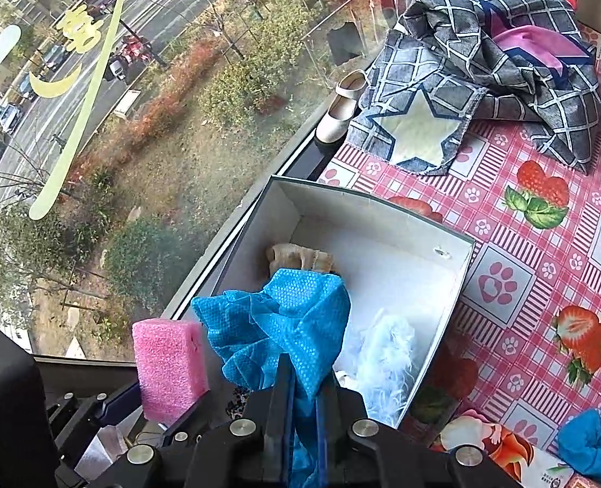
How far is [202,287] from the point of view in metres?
0.874

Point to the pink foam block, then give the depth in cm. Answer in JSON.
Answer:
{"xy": [169, 367], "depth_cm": 18.1}

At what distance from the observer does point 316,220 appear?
39.8 cm

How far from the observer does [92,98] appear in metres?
0.407

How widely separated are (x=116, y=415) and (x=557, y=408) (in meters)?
0.405

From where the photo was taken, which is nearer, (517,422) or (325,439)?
(325,439)

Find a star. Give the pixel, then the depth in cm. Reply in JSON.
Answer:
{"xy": [420, 131], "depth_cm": 37.6}

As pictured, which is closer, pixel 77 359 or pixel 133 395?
pixel 133 395

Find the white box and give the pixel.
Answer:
(458, 276)

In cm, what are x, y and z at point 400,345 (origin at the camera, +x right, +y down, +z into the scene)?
(9.3, 9.3, 28.7)

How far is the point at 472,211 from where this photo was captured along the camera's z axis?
342mm

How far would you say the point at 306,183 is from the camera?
311mm

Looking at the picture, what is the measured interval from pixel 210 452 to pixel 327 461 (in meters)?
0.027

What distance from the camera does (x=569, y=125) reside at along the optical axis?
28.0 centimetres

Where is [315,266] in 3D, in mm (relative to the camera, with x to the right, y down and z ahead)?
(15, 23, 331)

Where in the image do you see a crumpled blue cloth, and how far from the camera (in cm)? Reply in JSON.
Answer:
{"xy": [303, 335], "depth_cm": 10.7}

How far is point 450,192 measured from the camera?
358 millimetres

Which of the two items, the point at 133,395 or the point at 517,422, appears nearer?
the point at 133,395

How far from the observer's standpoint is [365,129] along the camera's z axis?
39.8cm

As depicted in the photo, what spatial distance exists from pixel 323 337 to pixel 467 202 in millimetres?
314

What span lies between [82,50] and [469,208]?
0.570 metres
